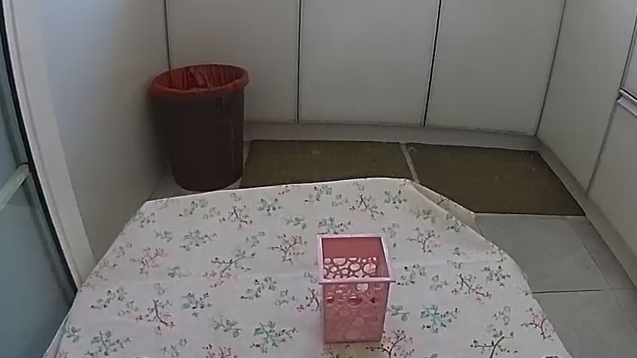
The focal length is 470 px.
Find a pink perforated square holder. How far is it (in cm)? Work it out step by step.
Location: (353, 299)
Opposite edges: (355, 234), (355, 343)
Span in pixels = 343 - 234 = 109 px
Real span: about 12.3 cm
Depth = focal length * real span / span in pixels = 470 * 12.3 / 109 = 53.0 cm
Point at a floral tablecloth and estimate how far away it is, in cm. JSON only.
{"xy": [214, 318], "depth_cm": 54.0}
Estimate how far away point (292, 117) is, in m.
1.428
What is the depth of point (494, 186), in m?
1.355
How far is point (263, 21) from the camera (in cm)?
122.5
